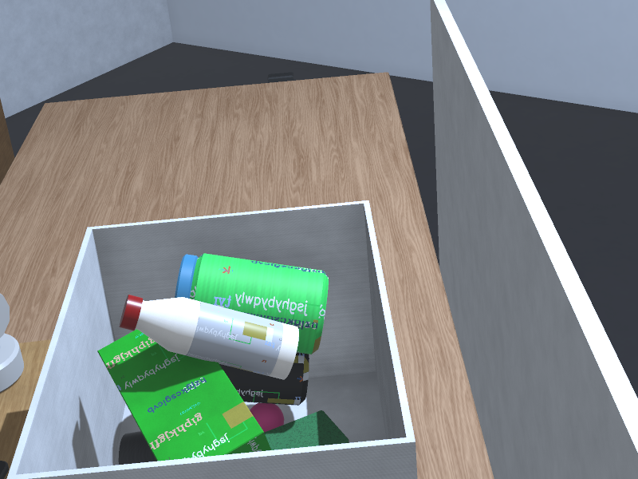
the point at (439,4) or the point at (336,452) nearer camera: the point at (336,452)
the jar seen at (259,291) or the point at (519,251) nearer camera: the jar seen at (259,291)
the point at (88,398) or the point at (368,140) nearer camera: the point at (88,398)
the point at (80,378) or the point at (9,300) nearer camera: the point at (80,378)
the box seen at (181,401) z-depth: 92 centimeters
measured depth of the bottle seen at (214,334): 93 centimeters
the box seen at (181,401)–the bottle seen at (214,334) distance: 6 centimeters
